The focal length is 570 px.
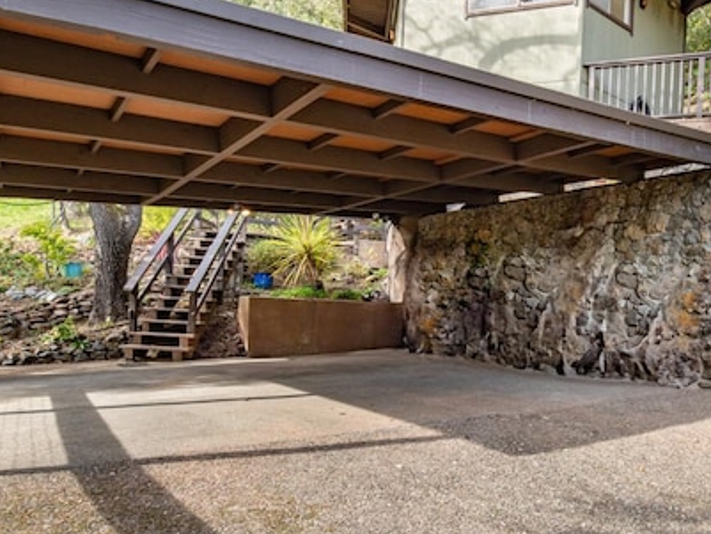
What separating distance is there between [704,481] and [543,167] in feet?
10.3

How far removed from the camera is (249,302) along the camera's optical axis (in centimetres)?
829

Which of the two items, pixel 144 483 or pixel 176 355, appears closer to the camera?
pixel 144 483

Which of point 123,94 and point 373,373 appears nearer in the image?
point 123,94

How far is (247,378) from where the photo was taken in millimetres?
6084

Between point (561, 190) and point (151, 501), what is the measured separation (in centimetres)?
536

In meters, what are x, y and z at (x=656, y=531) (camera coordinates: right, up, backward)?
(1.25, -1.09, -2.26)

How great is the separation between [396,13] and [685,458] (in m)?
9.09

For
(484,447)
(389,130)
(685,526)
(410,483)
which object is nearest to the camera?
(685,526)

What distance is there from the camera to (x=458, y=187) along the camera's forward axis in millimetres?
6840

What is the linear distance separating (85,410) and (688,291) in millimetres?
5161

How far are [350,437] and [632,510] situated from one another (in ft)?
5.57

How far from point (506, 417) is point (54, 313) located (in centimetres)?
834

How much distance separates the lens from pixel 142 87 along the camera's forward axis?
347 centimetres

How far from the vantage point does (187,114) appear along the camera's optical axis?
4.44 m

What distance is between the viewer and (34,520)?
8.02ft

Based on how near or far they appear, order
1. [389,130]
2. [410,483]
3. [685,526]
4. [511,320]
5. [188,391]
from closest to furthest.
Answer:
1. [685,526]
2. [410,483]
3. [389,130]
4. [188,391]
5. [511,320]

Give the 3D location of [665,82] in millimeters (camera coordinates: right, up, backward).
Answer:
(4967, 2953, -8539)

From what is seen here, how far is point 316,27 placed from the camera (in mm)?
3023

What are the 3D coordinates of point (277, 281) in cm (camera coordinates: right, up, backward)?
(-136, -25, -1043)

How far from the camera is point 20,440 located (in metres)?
3.66

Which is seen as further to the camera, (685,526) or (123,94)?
(123,94)

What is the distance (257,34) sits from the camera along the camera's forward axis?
9.79ft
